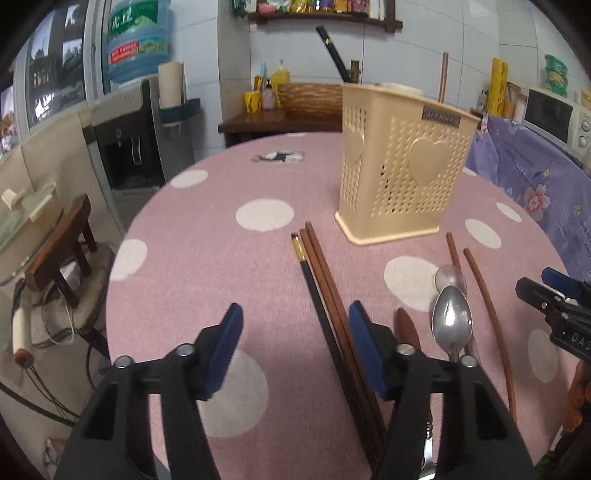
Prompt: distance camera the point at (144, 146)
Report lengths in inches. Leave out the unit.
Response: 23.8

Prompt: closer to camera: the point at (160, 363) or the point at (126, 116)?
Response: point at (160, 363)

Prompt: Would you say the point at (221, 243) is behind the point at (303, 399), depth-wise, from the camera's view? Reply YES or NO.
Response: YES

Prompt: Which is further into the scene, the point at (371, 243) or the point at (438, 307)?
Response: point at (371, 243)

